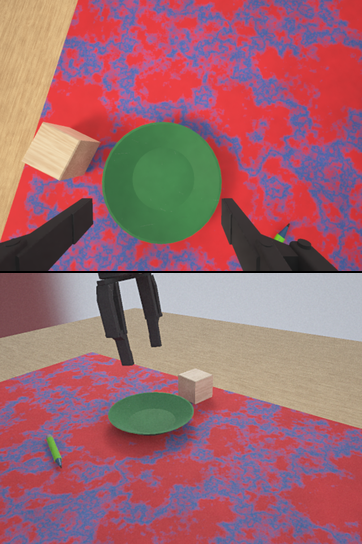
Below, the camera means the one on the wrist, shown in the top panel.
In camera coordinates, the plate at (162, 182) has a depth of 25 centimetres.
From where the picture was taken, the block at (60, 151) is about 21 centimetres away.
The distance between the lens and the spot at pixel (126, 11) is 28 centimetres.
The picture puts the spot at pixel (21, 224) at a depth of 25 centimetres.
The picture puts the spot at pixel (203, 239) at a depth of 25 centimetres.
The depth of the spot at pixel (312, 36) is 27 centimetres.
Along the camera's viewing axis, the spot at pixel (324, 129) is 26 centimetres out.
